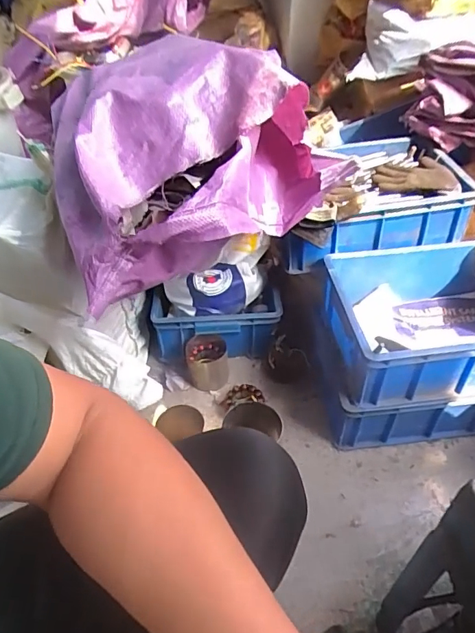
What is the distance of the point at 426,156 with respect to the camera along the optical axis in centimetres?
104.0

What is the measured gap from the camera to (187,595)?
0.294 m

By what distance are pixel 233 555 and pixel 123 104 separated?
62.7 centimetres

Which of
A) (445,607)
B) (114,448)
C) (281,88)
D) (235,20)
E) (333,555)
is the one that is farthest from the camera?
(235,20)

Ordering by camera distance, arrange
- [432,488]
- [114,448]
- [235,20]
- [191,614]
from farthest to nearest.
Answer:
[235,20] → [432,488] → [114,448] → [191,614]

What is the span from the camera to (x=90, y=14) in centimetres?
149.8

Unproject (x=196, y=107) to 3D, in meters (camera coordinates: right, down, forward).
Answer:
(-0.060, -0.308, 0.689)

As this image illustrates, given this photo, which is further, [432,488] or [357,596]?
[432,488]

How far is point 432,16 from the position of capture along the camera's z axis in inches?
46.05

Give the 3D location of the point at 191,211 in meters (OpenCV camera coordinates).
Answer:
(-0.051, -0.117, 0.524)

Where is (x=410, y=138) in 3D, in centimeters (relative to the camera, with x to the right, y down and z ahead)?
(40.1, -41.3, 108.2)

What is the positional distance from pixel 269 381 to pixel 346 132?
80.2 cm

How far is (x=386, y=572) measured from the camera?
2.590ft

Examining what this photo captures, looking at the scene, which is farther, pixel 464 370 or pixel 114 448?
pixel 464 370

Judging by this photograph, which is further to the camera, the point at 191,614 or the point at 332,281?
the point at 332,281

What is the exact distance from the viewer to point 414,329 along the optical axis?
0.974m

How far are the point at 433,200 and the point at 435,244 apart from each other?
0.338 feet

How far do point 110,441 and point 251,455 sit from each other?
14.6 cm

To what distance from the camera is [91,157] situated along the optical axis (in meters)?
0.669

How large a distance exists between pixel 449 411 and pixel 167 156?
0.689 m

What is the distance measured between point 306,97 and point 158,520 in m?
0.542

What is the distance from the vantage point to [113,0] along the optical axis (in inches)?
56.42

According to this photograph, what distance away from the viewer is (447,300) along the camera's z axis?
3.392ft
